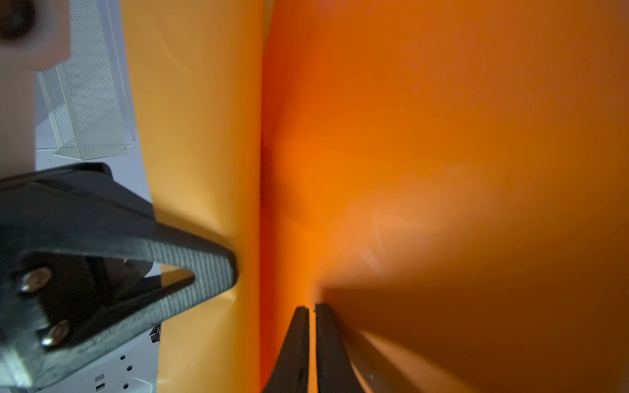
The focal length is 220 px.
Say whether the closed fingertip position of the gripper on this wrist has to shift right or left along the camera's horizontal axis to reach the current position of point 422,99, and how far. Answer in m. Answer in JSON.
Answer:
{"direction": "right", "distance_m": 0.028}

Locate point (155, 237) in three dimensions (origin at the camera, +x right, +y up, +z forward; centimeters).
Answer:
(-5.6, -1.6, 7.9)

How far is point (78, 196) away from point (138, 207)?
1.8cm

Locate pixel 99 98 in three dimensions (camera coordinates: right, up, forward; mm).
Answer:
(-360, 146, 377)

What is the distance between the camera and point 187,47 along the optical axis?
0.247 ft

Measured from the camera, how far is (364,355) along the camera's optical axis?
83 mm

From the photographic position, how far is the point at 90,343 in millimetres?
81

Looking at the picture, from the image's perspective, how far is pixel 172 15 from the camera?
0.073 m

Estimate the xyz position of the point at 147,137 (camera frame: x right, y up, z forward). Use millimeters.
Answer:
(-60, 18, 80)

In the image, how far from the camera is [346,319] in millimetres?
86

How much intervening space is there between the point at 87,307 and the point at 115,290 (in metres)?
0.011

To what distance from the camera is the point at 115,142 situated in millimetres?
426

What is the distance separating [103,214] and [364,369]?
4.28 inches

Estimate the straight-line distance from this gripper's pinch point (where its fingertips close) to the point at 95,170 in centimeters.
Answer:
13.4

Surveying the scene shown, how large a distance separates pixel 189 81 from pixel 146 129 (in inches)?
0.89

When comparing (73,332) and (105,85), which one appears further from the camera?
(105,85)

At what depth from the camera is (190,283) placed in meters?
0.087

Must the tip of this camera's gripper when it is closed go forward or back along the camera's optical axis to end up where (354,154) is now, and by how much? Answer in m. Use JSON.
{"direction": "back", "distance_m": 0.024}

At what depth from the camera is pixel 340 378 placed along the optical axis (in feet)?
0.195

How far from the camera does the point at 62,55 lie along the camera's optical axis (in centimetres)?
7.9

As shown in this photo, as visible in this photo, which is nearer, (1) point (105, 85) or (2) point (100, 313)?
(2) point (100, 313)

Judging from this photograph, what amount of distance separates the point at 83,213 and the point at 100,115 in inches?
17.65

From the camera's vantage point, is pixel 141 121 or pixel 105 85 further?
pixel 105 85

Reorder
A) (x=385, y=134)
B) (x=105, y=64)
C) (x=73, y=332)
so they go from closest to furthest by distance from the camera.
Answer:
(x=385, y=134) < (x=73, y=332) < (x=105, y=64)

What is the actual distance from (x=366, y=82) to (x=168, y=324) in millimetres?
117

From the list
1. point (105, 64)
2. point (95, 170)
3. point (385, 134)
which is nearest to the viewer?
point (385, 134)

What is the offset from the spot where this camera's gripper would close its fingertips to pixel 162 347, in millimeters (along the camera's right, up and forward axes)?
(-65, -15, 5)
